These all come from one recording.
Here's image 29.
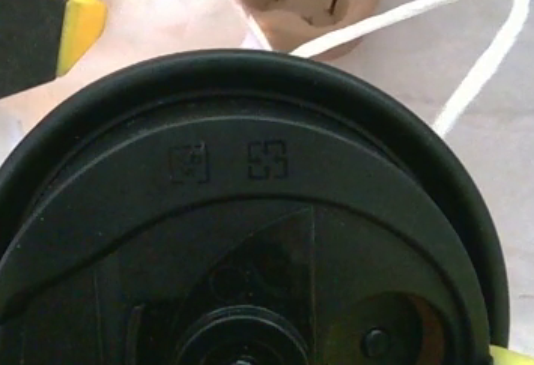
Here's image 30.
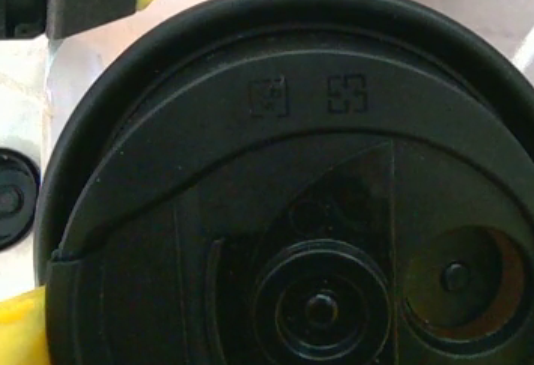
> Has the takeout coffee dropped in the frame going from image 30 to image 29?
yes
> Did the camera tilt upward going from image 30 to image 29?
yes
